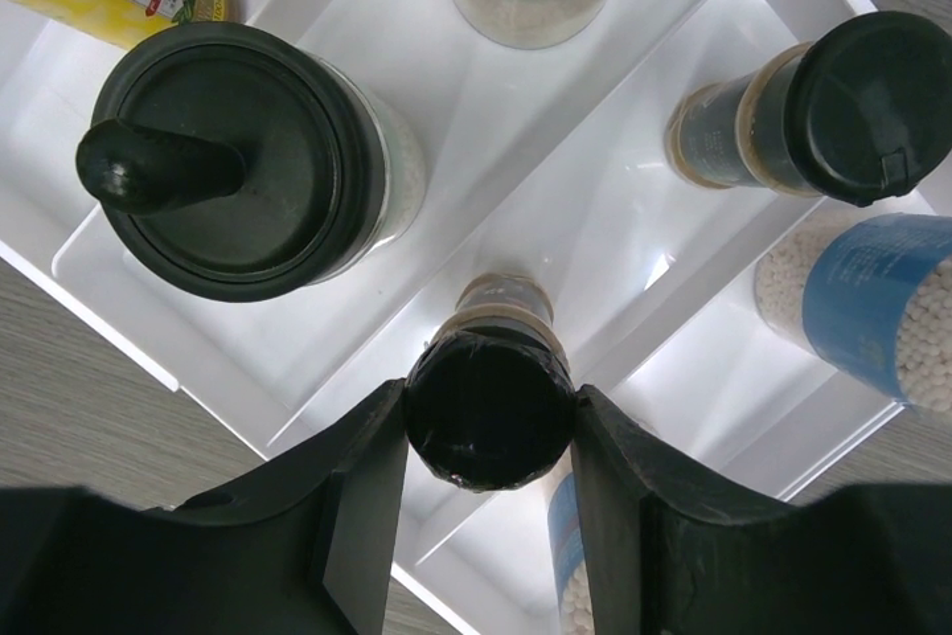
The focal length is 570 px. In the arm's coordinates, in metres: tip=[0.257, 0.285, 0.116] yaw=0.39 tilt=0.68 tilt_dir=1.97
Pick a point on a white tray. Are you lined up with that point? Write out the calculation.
White tray: at (561, 204)
Where the gripper would land, going straight down: (486, 393)
Gap right in the image ≈ 0.028 m
Gap up in the image ≈ 0.049 m
Image right, in the arm's axes = (cos(yaw), sin(yaw)) = (cos(0.39), sin(0.39)) = (0.925, 0.380)
Image up, in the arm's axes = (-sin(yaw), cos(yaw)) = (-0.380, 0.925)
Move = gap right × image right + gap up × image up = 0.028 × (0.925, 0.380) + 0.049 × (-0.380, 0.925) = (0.007, 0.056) m
Goal = tip + move = (0.257, 0.285) + (0.007, 0.056) = (0.264, 0.341) m
Distance to move = √(0.007² + 0.056²) = 0.056 m
Lined up (within 0.02 m)? 0.056 ≥ 0.02, so no
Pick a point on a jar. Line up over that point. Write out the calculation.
Jar: at (254, 199)
Where the gripper would land, going straight down: (486, 393)
Gap right in the image ≈ -0.051 m
Gap up in the image ≈ 0.050 m
Image right, in the arm's axes = (cos(yaw), sin(yaw)) = (cos(0.39), sin(0.39)) = (0.925, 0.380)
Image up, in the arm's axes = (-sin(yaw), cos(yaw)) = (-0.380, 0.925)
Move = gap right × image right + gap up × image up = -0.051 × (0.925, 0.380) + 0.050 × (-0.380, 0.925) = (-0.066, 0.027) m
Goal = tip + move = (0.257, 0.285) + (-0.066, 0.027) = (0.191, 0.312) m
Distance to move = √((-0.066)² + 0.027²) = 0.071 m
Lined up already (within 0.02 m)? 0.071 ≥ 0.02, so no
